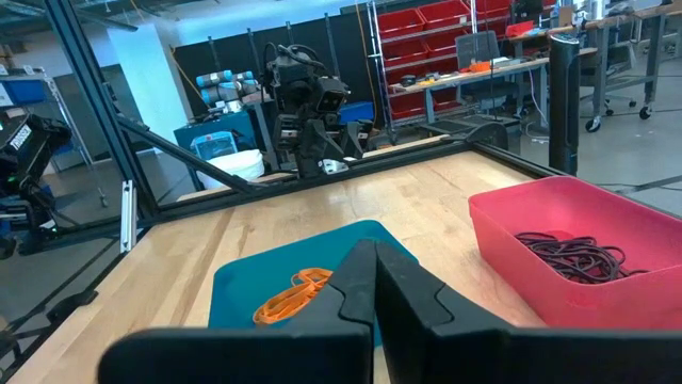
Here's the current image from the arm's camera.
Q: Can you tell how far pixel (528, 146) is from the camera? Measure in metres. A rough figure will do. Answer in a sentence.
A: Pixel (528, 146) has a depth from the camera of 3.07 m.
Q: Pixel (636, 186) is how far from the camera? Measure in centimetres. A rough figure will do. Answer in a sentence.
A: Seen from the camera, pixel (636, 186) lies at a depth of 212 cm.
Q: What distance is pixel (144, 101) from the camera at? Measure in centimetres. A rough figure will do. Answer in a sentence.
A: Pixel (144, 101) is at a depth of 429 cm.
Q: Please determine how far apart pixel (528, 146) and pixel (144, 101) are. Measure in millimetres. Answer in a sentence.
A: Pixel (528, 146) and pixel (144, 101) are 4360 mm apart.
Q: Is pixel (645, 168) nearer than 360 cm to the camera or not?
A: yes
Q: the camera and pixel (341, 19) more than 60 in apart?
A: yes
